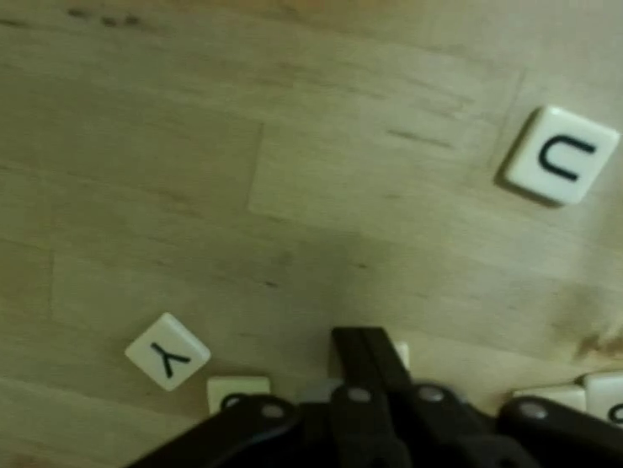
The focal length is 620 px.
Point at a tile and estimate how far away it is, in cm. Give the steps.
Position in the image: (566, 146)
Opposite edges: (522, 137), (599, 173)
Size in the image = √((599 − 522)² + (173 − 137)²) = 85 px
Real size ≈ 2.0 cm
Depth = focal length × real size ÷ size in the image = 620 × 2.0 ÷ 85 = 14.6 cm
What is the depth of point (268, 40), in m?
0.143
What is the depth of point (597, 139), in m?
0.140
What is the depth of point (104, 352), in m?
0.187
